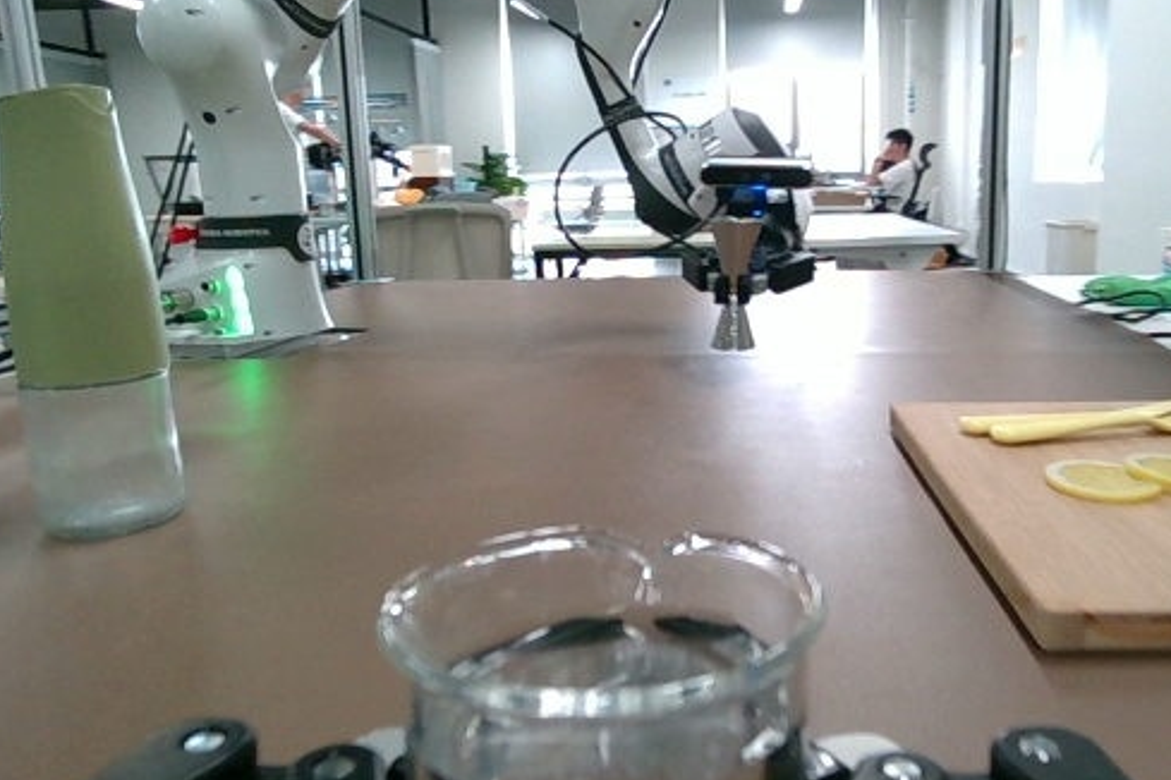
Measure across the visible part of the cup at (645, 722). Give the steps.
Physical size ≈ 4.6 cm
Endpoints: (413, 722), (801, 722)
Size in pixels = 801 − 413 = 388 px
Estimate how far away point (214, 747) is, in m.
0.103
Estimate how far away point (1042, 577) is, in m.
0.377
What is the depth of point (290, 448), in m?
0.645
